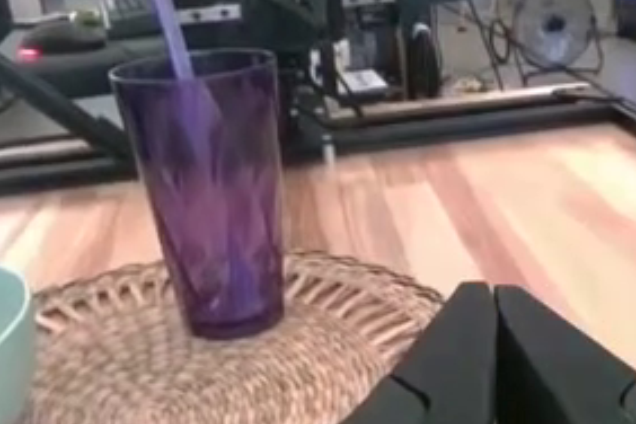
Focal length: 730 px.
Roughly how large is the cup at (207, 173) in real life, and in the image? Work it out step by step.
Actual size ≈ 16.9 cm
Opposite edges: (191, 58), (231, 337)
Apparent size = √((231 − 191)² + (337 − 58)²) = 282 px
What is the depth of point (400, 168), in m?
0.714
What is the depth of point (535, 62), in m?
4.662
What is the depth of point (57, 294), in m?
0.494
